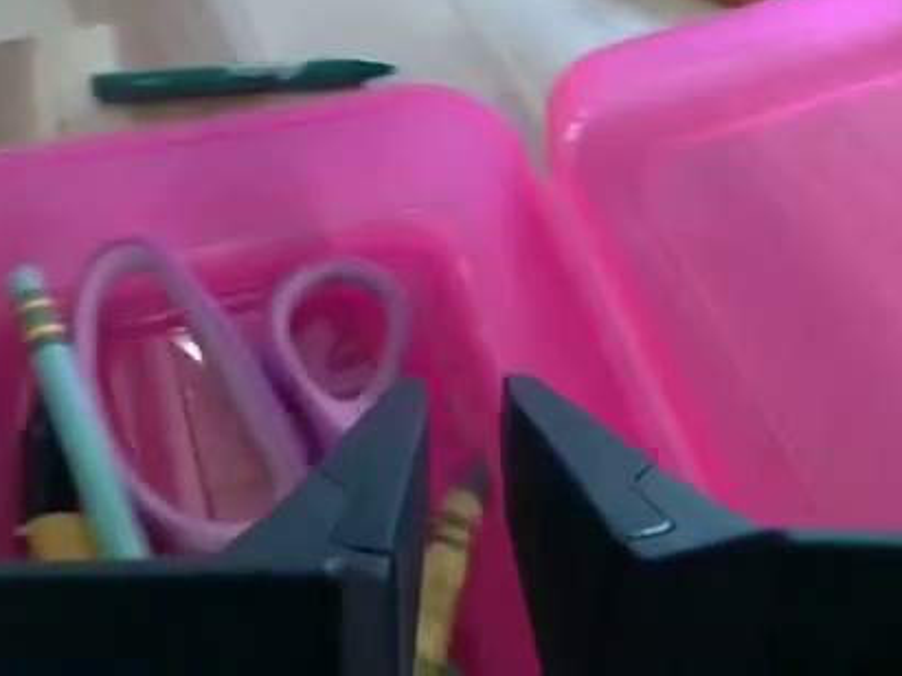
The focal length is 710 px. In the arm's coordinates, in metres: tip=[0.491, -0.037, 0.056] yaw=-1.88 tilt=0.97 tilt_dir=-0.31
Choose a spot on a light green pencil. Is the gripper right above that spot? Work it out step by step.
Light green pencil: pixel (75, 413)
Going straight down, the gripper lands at: (442, 499)
Offset right in the picture ≈ -0.070 m
Offset up in the picture ≈ 0.010 m
Picture right, in the arm's axes = (cos(yaw), sin(yaw)) = (cos(-1.88), sin(-1.88)) = (-0.304, -0.953)
Picture up, in the arm's axes = (-sin(yaw), cos(yaw)) = (0.953, -0.304)
Move = offset right × picture right + offset up × picture up = -0.070 × (-0.304, -0.953) + 0.010 × (0.953, -0.304) = (0.031, 0.064) m
Target = tip + move = (0.491, -0.037) + (0.031, 0.064) = (0.522, 0.027) m
Length of the move = √(0.031² + 0.064²) = 0.071 m
Lined up (within 0.02 m)? 0.071 ≥ 0.02, so no
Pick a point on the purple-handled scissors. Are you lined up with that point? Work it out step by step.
Purple-handled scissors: pixel (251, 356)
Going straight down, the gripper lands at: (442, 499)
Offset right in the picture ≈ -0.041 m
Offset up in the picture ≈ 0.031 m
Picture right, in the arm's axes = (cos(yaw), sin(yaw)) = (cos(-1.88), sin(-1.88)) = (-0.304, -0.953)
Picture up, in the arm's axes = (-sin(yaw), cos(yaw)) = (0.953, -0.304)
Move = offset right × picture right + offset up × picture up = -0.041 × (-0.304, -0.953) + 0.031 × (0.953, -0.304) = (0.042, 0.030) m
Target = tip + move = (0.491, -0.037) + (0.042, 0.030) = (0.533, -0.007) m
Length of the move = √(0.042² + 0.030²) = 0.052 m
Lined up (within 0.02 m)? 0.052 ≥ 0.02, so no
